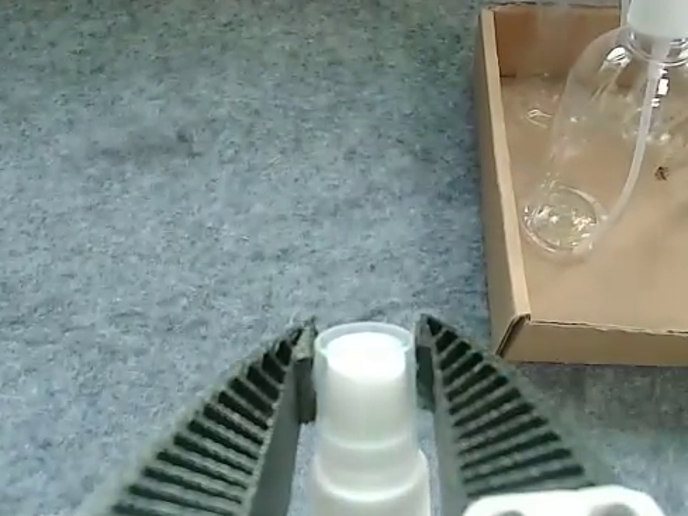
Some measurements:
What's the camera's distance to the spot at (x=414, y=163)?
The camera is 28.7 centimeters from the spot at (x=414, y=163).
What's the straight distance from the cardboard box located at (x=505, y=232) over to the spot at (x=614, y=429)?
It's about 8.2 centimeters.
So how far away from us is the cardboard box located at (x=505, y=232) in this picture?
It's roughly 22.2 centimeters from the lens.
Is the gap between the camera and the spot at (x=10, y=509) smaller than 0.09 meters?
nope
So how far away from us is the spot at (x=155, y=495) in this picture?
Maybe 9.1 centimeters.
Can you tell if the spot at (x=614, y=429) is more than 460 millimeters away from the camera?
nope
